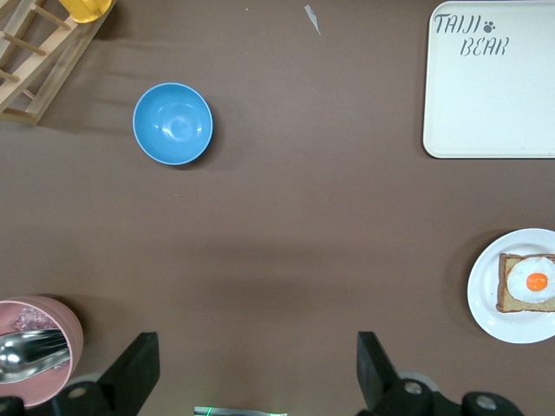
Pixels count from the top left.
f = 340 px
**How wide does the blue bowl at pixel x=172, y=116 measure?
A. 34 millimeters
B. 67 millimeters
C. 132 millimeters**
C.

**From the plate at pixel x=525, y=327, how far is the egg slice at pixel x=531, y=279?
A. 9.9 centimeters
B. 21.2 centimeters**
A.

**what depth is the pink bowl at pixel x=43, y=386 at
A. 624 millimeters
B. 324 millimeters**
A.

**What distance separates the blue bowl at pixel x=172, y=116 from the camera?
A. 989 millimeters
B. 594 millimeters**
B.

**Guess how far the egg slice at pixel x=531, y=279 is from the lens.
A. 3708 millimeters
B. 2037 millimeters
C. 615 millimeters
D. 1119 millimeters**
C.

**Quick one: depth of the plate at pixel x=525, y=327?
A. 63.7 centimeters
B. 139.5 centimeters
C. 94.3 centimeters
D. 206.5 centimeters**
A.

